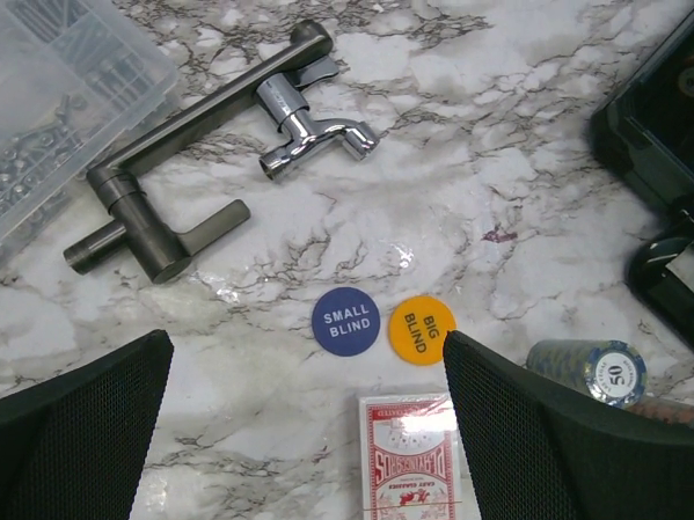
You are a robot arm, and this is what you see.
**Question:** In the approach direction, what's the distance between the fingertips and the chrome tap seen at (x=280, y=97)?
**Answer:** Roughly 211 millimetres ahead of the tips.

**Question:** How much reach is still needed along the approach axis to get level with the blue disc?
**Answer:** About 102 millimetres.

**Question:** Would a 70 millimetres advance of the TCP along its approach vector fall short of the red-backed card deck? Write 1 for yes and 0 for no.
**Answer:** 0

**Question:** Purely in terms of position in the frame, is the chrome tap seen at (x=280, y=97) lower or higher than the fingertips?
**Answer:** In the frame, the chrome tap seen at (x=280, y=97) appears higher than the fingertips.

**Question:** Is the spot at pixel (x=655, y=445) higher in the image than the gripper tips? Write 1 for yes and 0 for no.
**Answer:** 0.

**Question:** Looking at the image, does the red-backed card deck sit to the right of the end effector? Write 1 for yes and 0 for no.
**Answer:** 1

